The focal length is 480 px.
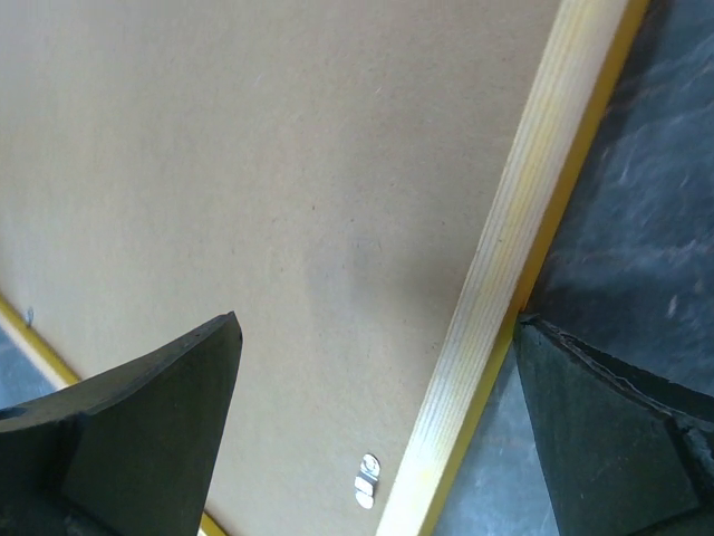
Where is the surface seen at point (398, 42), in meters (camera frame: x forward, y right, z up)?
(0.160, 0.014, 0.075)

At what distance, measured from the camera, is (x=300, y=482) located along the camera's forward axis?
224mm

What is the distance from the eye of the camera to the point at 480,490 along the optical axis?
17.0 centimetres

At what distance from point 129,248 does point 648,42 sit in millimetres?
269

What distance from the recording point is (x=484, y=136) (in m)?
0.147

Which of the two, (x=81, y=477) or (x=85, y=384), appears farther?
(x=85, y=384)

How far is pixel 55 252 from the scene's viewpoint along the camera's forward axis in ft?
1.144

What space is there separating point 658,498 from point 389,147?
129 mm

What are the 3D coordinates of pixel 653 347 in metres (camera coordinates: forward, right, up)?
(0.129, 0.082, -0.022)

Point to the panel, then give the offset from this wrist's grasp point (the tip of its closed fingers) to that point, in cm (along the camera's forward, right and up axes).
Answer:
(222, 166), offset (7.5, -6.7, 6.4)

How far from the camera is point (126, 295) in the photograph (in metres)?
0.296

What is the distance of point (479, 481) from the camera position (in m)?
0.170

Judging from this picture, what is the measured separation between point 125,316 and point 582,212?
0.880 ft

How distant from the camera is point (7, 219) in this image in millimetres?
394

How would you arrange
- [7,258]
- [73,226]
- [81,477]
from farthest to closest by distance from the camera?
[7,258] → [73,226] → [81,477]

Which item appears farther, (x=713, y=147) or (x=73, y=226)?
(x=73, y=226)

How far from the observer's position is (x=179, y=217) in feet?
0.824
